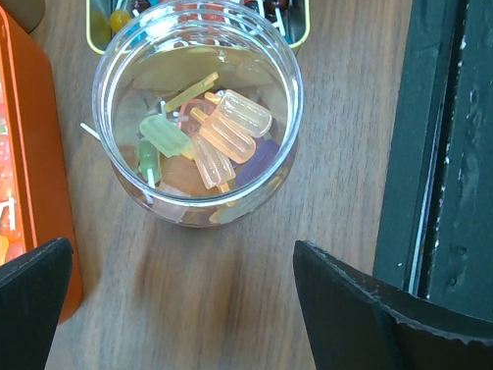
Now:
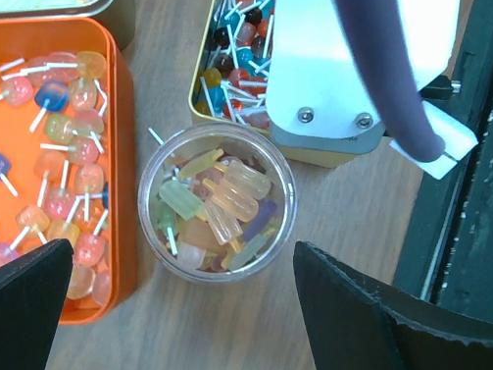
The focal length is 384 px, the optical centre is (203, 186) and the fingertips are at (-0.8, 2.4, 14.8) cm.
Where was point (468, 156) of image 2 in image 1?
[444, 93]
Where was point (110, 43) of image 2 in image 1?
out of view
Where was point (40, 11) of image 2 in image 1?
out of view
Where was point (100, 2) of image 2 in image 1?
out of view
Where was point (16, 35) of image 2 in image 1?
out of view
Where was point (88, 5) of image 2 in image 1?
out of view
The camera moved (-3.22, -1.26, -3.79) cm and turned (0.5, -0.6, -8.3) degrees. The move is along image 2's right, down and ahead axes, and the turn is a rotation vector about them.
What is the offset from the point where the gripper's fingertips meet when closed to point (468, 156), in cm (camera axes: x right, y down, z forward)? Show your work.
Match in image 1: (444, 93)
Lens distortion: small
Corrected for the turn = (444, 93) rotated by (-0.5, 0.6, 8.3) degrees = (460, 132)
Parallax in y = 132 - 156 = -24 px
Pixels from centre = 132 - 186 = -54 px
Depth = (focal length * move down - pixels from centre * move ahead) / parallax = (384 * (-1.26) - (-54) * (-3.79)) / (-24) = (-483.84 - 204.66) / (-24) = -688.5 / (-24) = 28.7 cm
Right of the camera ~ 20.2 cm
Down from the camera ~ -2.3 cm
Offset = (right, down, depth) - fingertips = (20.2, -2.3, 28.7) - (-0.8, 2.4, 14.8) = (21.0, -4.7, 13.9) cm
Between the fingers? no
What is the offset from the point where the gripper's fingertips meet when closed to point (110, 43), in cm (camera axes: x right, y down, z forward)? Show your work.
Match in image 1: out of view, so can't triangulate
Depth ~ 23.1 cm
Right of the camera = (x - centre x) * depth / focal length = (110 - 203) * 23.1 / 384 = -5.6 cm
Down from the camera = (y - centre y) * depth / focal length = (43 - 186) * 23.1 / 384 = -8.6 cm
Offset = (right, down, depth) - fingertips = (-5.6, -8.6, 23.1) - (-0.8, 2.4, 14.8) = (-4.8, -11.0, 8.3) cm
Between the fingers? no
